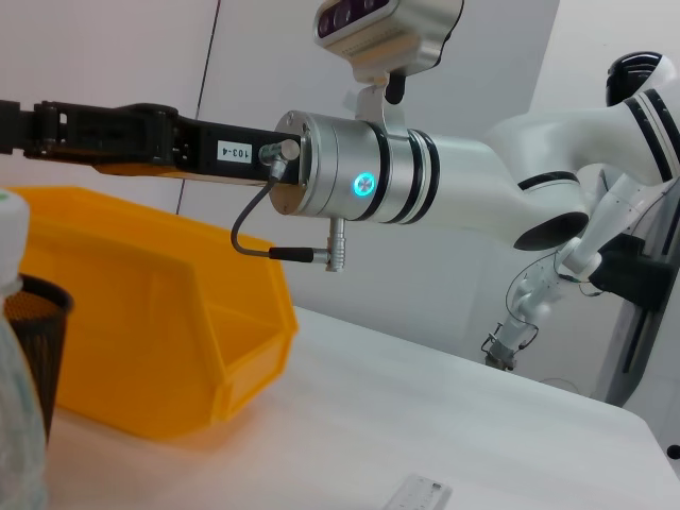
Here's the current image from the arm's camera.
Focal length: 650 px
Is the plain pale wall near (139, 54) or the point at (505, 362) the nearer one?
The plain pale wall near (139, 54).

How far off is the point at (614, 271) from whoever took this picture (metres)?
About 1.817 metres.

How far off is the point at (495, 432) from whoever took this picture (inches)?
About 21.6 inches.

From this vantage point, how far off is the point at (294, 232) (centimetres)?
About 81.4 centimetres.

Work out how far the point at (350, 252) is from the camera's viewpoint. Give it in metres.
About 0.802 metres.

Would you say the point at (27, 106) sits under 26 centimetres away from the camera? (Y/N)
N.

